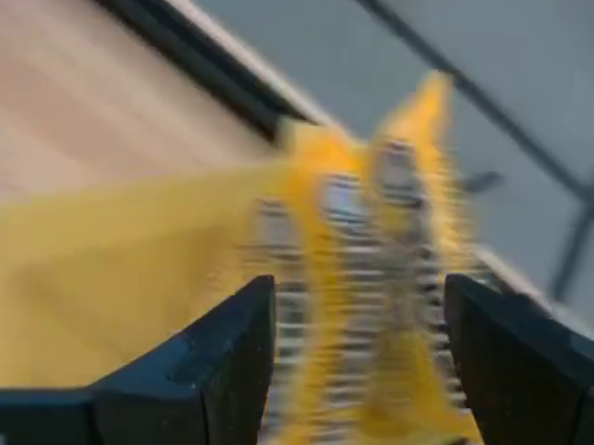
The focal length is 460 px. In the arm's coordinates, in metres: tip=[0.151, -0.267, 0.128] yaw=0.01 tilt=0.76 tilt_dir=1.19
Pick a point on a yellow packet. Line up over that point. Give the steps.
Yellow packet: pixel (361, 262)
Spot straight below the gripper: (304, 313)
Gap right in the picture ~ 0.016 m
Gap up in the picture ~ 0.017 m
Picture right, in the arm's axes = (cos(yaw), sin(yaw)) = (cos(0.01), sin(0.01)) = (1.000, 0.010)
Picture up, in the arm's axes = (-sin(yaw), cos(yaw)) = (-0.010, 1.000)
Move = gap right * picture right + gap up * picture up = 0.016 * (1.000, 0.010) + 0.017 * (-0.010, 1.000) = (0.016, 0.017) m
Goal = tip + move = (0.151, -0.267) + (0.016, 0.017) = (0.167, -0.250) m
Distance to move = sqrt(0.016**2 + 0.017**2) = 0.023 m
Lined up already (within 0.02 m)? 0.023 >= 0.02, so no
